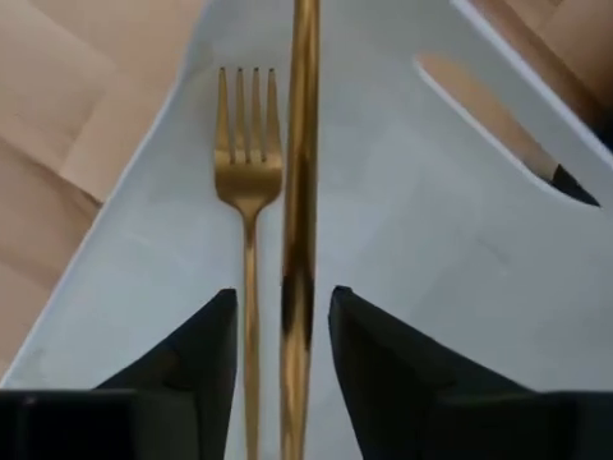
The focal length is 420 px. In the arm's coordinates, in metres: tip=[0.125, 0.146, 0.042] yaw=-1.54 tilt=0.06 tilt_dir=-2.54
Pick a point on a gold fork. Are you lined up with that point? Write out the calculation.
Gold fork: pixel (245, 179)
Where the gripper would land: (272, 224)
Error right in the image ~ -0.010 m
Error up in the image ~ 0.020 m
Image right, in the arm's axes = (cos(yaw), sin(yaw)) = (cos(-1.54), sin(-1.54)) = (0.031, -1.000)
Image up, in the arm's axes = (-sin(yaw), cos(yaw)) = (1.000, 0.031)
Move = error right * image right + error up * image up = -0.010 * (0.031, -1.000) + 0.020 * (1.000, 0.031) = (0.020, 0.011) m
Goal = tip + move = (0.125, 0.146) + (0.020, 0.011) = (0.145, 0.157) m
Length of the move = sqrt(0.020**2 + 0.011**2) = 0.023 m
Lined up (within 0.02 m)? 0.023 >= 0.02, so no
